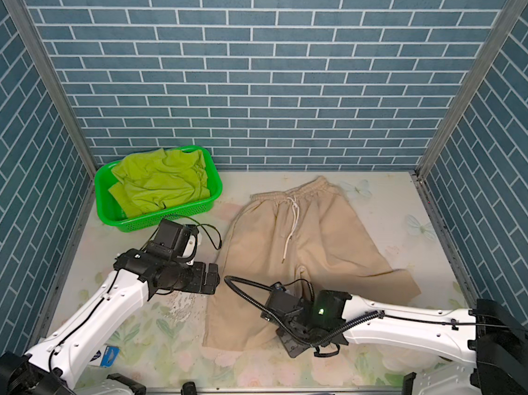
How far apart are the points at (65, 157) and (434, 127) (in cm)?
121.5
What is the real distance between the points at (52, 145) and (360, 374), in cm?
105.5
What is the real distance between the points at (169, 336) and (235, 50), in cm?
77.8
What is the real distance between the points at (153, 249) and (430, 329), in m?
0.47
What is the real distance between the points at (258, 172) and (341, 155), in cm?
30.8
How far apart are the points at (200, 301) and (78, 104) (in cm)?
72.0
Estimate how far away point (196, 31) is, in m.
0.90
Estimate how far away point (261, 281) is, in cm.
73.8
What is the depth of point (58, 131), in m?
1.07
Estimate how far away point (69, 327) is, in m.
0.46
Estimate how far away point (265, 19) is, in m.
0.88
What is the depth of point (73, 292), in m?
0.96
